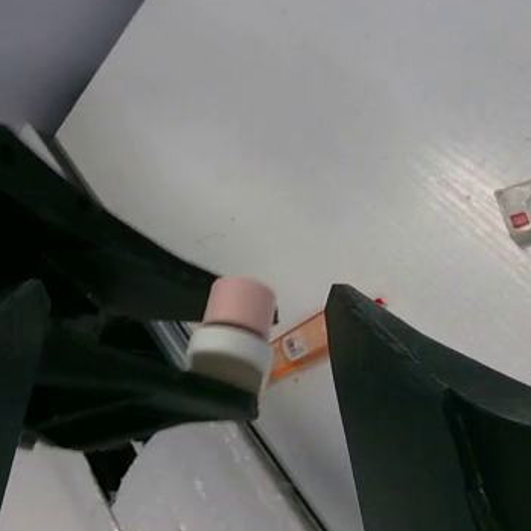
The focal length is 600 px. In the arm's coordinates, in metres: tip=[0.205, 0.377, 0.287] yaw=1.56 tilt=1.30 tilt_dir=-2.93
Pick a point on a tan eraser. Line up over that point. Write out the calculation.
Tan eraser: at (242, 302)
Spot straight below the gripper: (489, 379)
Offset right in the image ≈ -0.022 m
Offset up in the image ≈ 0.012 m
Image right, in the arm's axes = (cos(yaw), sin(yaw)) = (cos(1.56), sin(1.56)) = (0.011, 1.000)
Image up, in the arm's axes = (-sin(yaw), cos(yaw)) = (-1.000, 0.011)
Move = offset right × image right + offset up × image up = -0.022 × (0.011, 1.000) + 0.012 × (-1.000, 0.011) = (-0.012, -0.022) m
Goal = tip + move = (0.205, 0.377) + (-0.012, -0.022) = (0.193, 0.355) m
Length of the move = √((-0.012)² + (-0.022)²) = 0.025 m
Lined up before moving (within 0.02 m)? 0.025 ≥ 0.02, so no
